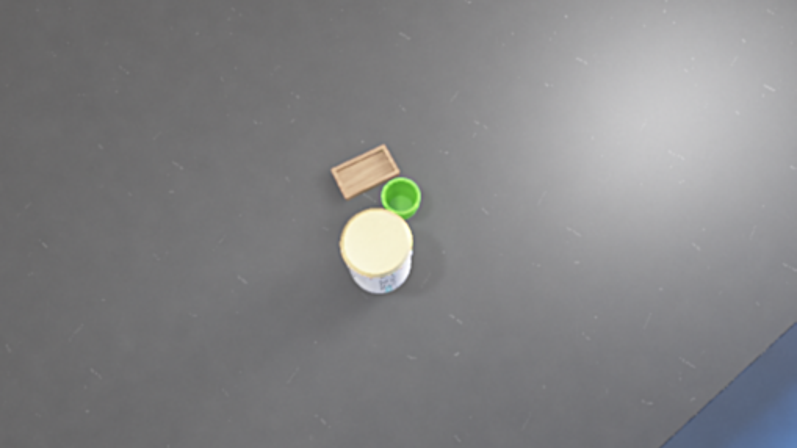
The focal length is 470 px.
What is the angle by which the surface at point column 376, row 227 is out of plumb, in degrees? Approximately 90 degrees
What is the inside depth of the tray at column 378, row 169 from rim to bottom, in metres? Approximately 0.008 metres
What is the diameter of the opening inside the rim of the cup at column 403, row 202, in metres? Approximately 0.042 metres
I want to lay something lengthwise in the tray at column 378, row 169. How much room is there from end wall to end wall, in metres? Approximately 0.070 metres
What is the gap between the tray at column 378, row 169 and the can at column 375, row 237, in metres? Approximately 0.057 metres
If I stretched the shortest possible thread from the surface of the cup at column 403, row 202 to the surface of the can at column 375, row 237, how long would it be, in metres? Approximately 0.018 metres
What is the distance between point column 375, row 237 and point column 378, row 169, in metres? Approximately 0.161 metres
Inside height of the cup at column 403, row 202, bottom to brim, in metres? Approximately 0.043 metres
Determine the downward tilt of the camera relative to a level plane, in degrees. Approximately 74 degrees
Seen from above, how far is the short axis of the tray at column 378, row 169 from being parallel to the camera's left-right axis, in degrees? Approximately 63 degrees
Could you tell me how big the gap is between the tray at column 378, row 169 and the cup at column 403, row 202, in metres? Approximately 0.021 metres
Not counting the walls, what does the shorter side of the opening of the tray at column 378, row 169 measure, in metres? Approximately 0.037 metres
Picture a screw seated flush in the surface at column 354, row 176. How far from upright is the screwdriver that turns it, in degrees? Approximately 1 degree
